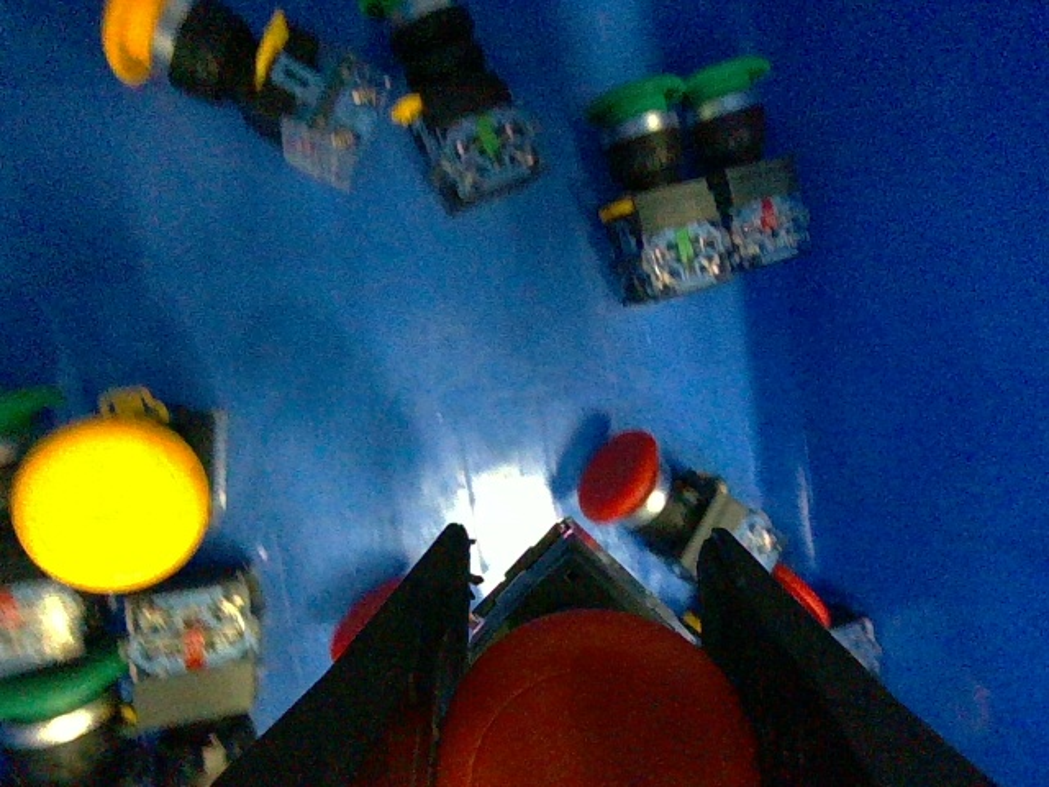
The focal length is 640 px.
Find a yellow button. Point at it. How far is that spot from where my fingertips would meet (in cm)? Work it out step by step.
Where the fingertips would meet: at (591, 537), depth: about 10.2 cm
Yellow button: at (110, 495), depth: about 13.1 cm
Ahead = object depth - fingertip depth = 13.1 - 10.2 = 2.9 cm
Right of the fingertips: about -9.8 cm
Down from the fingertips: about -0.2 cm
Distance = sqrt(ahead^2 + right^2 + down^2) = sqrt(2.9^2 + (-9.8)^2 + (-0.2)^2) = 10.2 cm
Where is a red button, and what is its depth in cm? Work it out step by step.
Pixel: (620, 476)
Edges: (584, 514), (656, 442)
Size in pixels = sqrt((656 - 584)^2 + (514 - 442)^2) = 102 px
Actual size: about 3.7 cm
Distance from the camera = focal length * actual size / size in pixels = 640 * 3.7 / 102 = 23.2 cm
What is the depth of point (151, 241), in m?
0.199
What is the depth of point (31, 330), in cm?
18.6
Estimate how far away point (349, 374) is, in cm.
22.0
